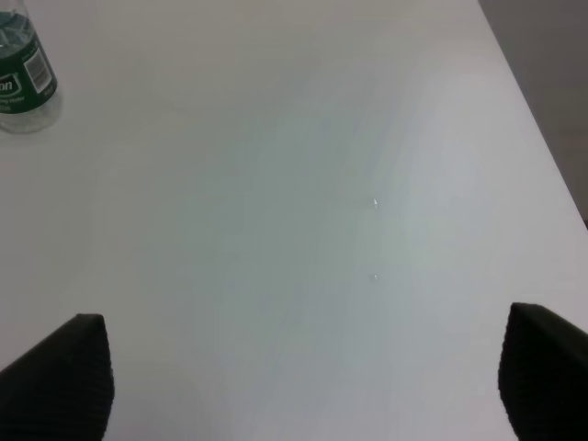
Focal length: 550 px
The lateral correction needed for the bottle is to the left.
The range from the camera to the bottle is 43 cm.
